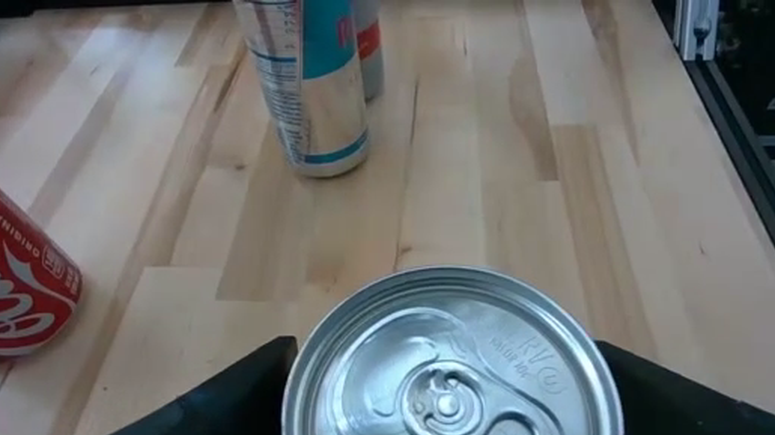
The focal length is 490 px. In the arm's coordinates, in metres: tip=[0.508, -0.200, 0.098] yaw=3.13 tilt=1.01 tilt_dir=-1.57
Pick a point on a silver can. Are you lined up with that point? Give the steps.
Silver can: at (455, 419)
Spot straight below the gripper: (442, 360)
Offset right in the picture ≈ -0.001 m
Offset up in the picture ≈ -0.024 m
Picture right, in the arm's axes = (cos(yaw), sin(yaw)) = (cos(3.13), sin(3.13)) = (-1.000, 0.012)
Picture up, in the arm's axes = (-sin(yaw), cos(yaw)) = (-0.012, -1.000)
Move = offset right * picture right + offset up * picture up = -0.001 * (-1.000, 0.012) + (-0.024) * (-0.012, -1.000) = (0.001, 0.024) m
Goal = tip + move = (0.508, -0.200) + (0.001, 0.024) = (0.509, -0.176) m
Distance to move = sqrt(0.001^2 + 0.024^2) = 0.024 m
Lined up (within 0.02 m)? 0.024 >= 0.02, so no
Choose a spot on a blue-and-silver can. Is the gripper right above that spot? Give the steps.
Blue-and-silver can: at (300, 39)
Spot straight below the gripper: (442, 360)
Offset right in the picture ≈ -0.053 m
Offset up in the picture ≈ 0.160 m
Picture right, in the arm's axes = (cos(yaw), sin(yaw)) = (cos(3.13), sin(3.13)) = (-1.000, 0.012)
Picture up, in the arm's axes = (-sin(yaw), cos(yaw)) = (-0.012, -1.000)
Move = offset right * picture right + offset up * picture up = -0.053 * (-1.000, 0.012) + 0.160 * (-0.012, -1.000) = (0.051, -0.161) m
Goal = tip + move = (0.508, -0.200) + (0.051, -0.161) = (0.559, -0.361) m
Distance to move = sqrt(0.051^2 + (-0.161)^2) = 0.169 m
Lined up (within 0.02 m)? 0.169 >= 0.02, so no
